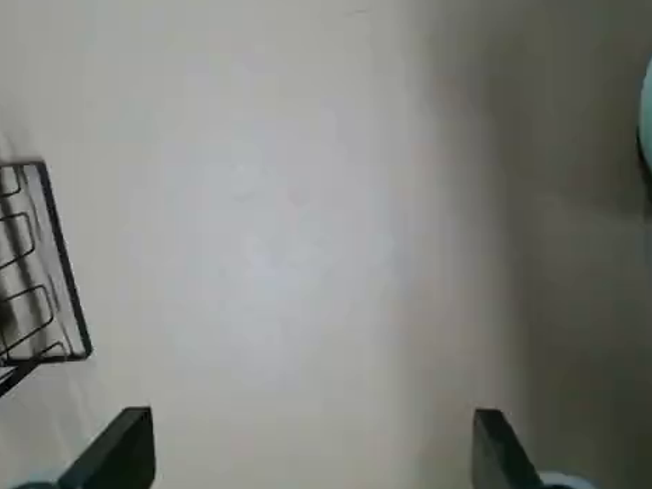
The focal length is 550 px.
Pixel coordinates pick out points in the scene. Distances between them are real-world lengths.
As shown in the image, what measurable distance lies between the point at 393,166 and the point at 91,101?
317 mm

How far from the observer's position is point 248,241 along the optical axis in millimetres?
591

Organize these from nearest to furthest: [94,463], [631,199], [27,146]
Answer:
1. [94,463]
2. [631,199]
3. [27,146]

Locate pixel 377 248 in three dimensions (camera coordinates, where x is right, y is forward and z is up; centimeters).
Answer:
(5.6, 58.2, -0.4)

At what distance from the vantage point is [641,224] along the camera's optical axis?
21.75 inches

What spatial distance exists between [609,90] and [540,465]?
43.0 cm

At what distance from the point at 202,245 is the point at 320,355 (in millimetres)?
180

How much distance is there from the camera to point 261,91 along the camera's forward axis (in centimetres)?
54.9

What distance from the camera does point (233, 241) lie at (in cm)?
59.2

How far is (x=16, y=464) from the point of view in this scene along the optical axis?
2.267ft

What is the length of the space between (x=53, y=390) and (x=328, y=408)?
329 millimetres

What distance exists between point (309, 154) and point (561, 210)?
0.268 metres

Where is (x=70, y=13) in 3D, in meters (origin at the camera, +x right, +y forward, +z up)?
(-0.253, 0.543, 0.229)

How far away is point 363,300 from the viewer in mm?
599

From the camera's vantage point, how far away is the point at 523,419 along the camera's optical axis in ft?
2.038

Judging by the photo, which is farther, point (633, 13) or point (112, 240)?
point (112, 240)

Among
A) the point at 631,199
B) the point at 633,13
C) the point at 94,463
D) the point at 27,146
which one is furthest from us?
the point at 27,146

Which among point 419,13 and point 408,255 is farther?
point 408,255

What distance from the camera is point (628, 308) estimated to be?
57.7 centimetres

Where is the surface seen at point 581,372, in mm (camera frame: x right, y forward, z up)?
(287, 600, -144)

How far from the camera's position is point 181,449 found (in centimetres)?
66.7

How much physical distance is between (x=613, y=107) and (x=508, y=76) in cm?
11.0
